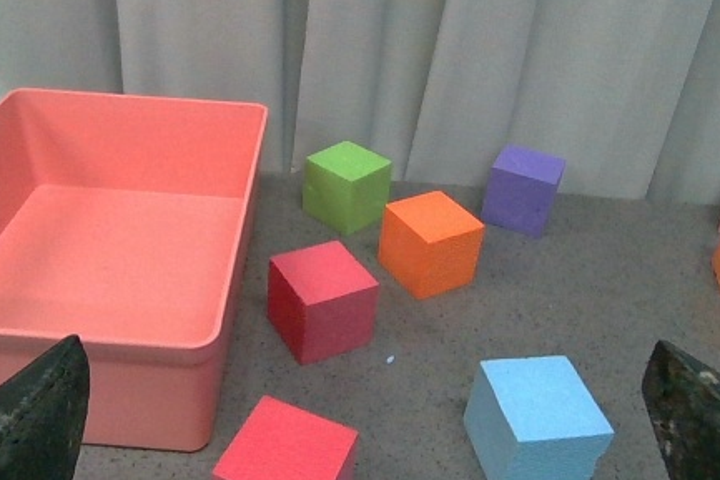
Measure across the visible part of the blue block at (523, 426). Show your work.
Actual span ≈ 8.4 cm
Edges: (468, 432), (604, 418)
Span in pixels = √((604 − 468)² + (432 − 418)²) = 137 px
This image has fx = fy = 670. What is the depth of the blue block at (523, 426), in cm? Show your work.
Depth = focal length × actual span / span in pixels = 670 × 8.4 / 137 = 41.1 cm
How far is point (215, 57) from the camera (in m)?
0.681
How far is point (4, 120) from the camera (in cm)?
60.9
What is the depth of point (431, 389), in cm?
47.9
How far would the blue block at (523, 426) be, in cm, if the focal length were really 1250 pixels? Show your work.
Depth = focal length × actual span / span in pixels = 1250 × 8.4 / 137 = 76.6 cm
